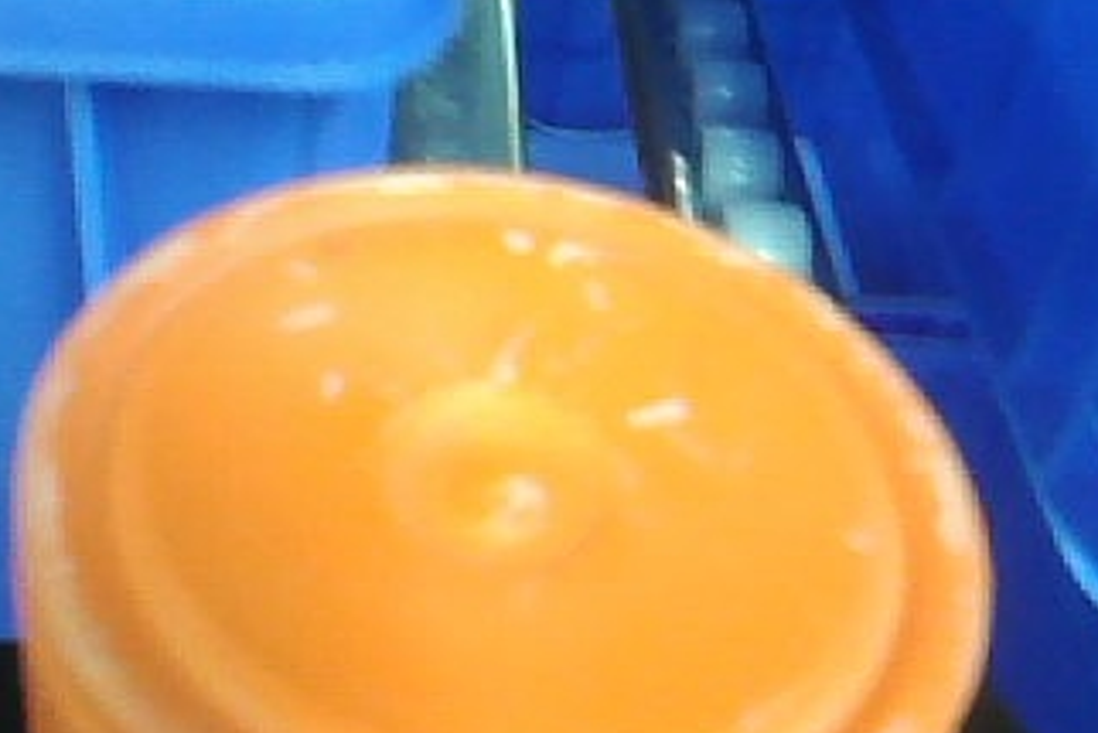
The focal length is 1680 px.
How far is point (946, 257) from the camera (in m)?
0.43
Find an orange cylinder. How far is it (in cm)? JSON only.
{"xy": [496, 509], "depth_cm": 7.7}
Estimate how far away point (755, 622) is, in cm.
7.5
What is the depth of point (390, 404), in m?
0.08
